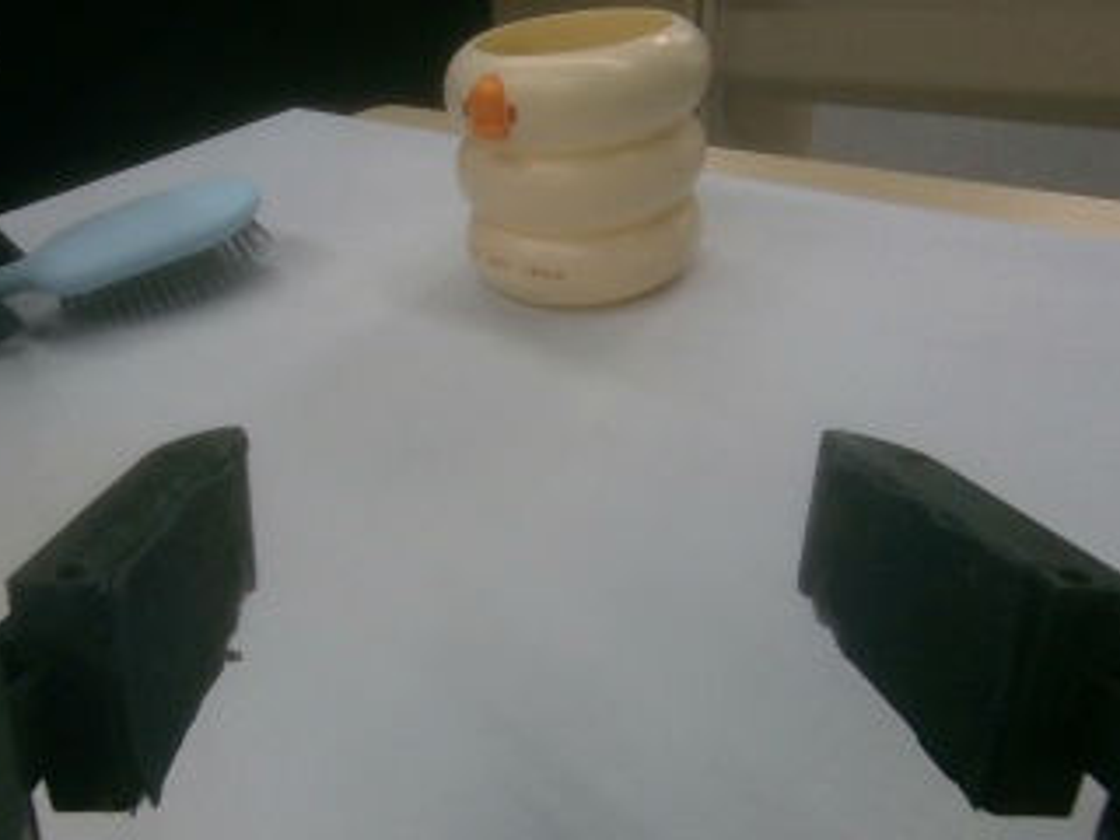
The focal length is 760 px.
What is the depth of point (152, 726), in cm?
6.9
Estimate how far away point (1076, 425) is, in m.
0.228
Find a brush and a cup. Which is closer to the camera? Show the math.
Brush: at (145, 253), depth ≈ 34.2 cm
Cup: at (579, 85), depth ≈ 26.5 cm
Comparison: 26.5 < 34.2
Answer: cup
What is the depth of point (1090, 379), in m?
0.243
